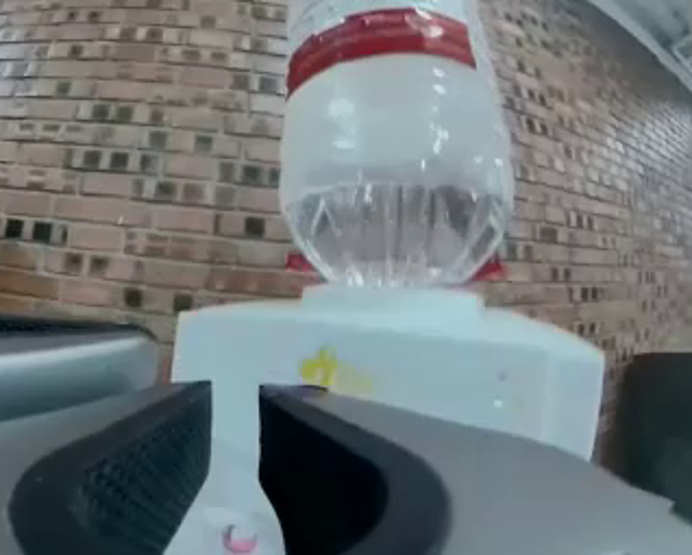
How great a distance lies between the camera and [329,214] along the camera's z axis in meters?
0.282

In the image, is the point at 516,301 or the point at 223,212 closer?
the point at 223,212

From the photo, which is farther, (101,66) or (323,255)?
(101,66)

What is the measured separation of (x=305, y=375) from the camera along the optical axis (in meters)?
0.212

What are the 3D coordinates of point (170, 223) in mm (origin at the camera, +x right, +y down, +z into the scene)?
(-356, -107, 602)

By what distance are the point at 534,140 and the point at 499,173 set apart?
0.955 metres

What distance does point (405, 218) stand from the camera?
26.5 cm

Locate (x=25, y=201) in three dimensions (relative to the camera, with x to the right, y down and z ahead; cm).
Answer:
(-67.6, -14.4, 46.7)

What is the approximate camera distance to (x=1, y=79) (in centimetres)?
41.1

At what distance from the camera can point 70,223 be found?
51.5 cm

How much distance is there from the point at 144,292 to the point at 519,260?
38.42 inches

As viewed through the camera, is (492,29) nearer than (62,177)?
No

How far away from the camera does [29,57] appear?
17.30 inches

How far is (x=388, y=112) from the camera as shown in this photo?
0.829ft

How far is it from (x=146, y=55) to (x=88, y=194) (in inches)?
14.98

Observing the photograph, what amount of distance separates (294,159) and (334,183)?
0.205 ft

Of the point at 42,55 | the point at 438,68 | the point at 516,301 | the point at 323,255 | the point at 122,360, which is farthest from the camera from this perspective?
the point at 516,301

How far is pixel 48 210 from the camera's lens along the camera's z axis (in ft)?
1.616

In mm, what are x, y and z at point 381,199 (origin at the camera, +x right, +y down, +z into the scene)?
(30, -60, 261)

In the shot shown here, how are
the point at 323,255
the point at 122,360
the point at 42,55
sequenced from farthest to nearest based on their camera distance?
the point at 42,55, the point at 323,255, the point at 122,360

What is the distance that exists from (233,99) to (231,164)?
16.6cm

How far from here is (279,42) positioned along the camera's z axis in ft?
2.291

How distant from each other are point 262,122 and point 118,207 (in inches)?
14.94
